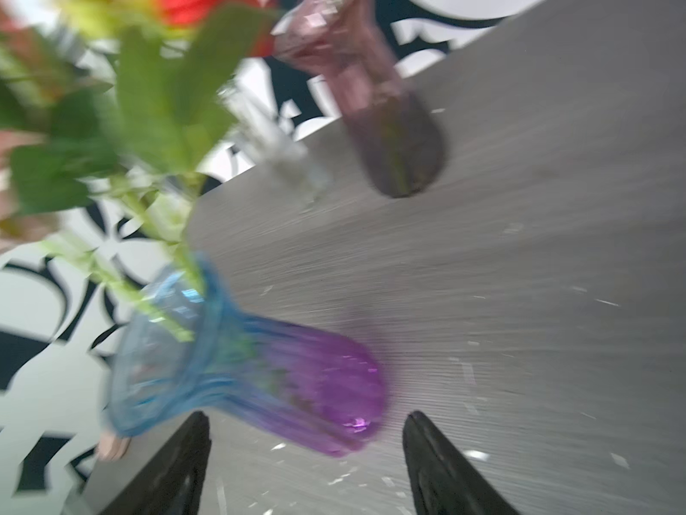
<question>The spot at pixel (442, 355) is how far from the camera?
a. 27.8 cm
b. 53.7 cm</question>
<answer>a</answer>
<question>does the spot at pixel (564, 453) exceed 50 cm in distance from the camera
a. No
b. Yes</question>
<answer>a</answer>
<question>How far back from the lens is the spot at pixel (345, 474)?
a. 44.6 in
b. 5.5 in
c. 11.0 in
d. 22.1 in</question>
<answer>c</answer>
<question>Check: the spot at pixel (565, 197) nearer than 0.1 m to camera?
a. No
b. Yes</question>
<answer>a</answer>
